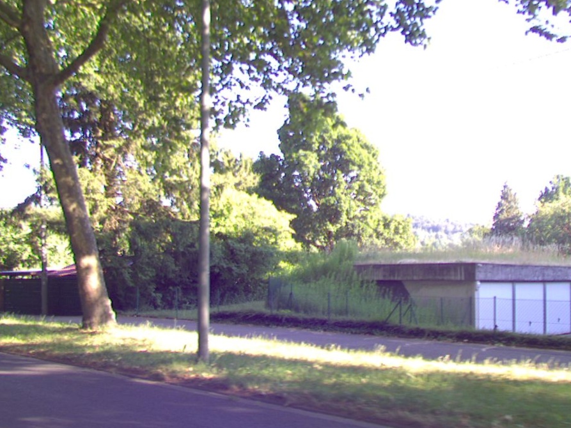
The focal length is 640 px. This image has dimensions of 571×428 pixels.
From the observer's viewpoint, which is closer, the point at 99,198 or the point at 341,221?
the point at 99,198

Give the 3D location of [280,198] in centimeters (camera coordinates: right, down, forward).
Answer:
(-28, -106, 4727)

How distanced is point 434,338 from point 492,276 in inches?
252

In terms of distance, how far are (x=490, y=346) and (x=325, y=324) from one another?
5.43 metres

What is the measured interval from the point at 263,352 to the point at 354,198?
3754 cm

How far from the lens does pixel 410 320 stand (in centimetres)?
1868

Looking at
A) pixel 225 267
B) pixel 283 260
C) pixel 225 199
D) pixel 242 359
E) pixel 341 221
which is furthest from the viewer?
pixel 341 221

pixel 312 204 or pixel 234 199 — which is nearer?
pixel 234 199

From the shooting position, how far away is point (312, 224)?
173 ft

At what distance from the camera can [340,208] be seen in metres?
44.4

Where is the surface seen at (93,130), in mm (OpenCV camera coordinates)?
(-8713, -3659, 30499)

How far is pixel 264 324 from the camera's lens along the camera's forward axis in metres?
20.1

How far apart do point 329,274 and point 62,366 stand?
16.3m

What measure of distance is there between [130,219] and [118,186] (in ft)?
5.25

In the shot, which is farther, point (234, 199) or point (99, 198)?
point (234, 199)

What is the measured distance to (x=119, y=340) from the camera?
13395 mm

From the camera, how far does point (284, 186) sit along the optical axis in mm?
48892

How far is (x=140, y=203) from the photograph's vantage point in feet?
97.1

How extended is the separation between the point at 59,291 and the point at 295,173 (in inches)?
829

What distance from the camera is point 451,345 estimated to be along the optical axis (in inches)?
578

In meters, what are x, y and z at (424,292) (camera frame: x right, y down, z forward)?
(4.88, 2.66, 21.84)

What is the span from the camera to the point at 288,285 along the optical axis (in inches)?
1055

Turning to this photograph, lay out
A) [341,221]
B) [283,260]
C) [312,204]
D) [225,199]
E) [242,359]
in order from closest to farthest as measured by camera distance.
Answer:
[242,359] < [225,199] < [283,260] < [341,221] < [312,204]
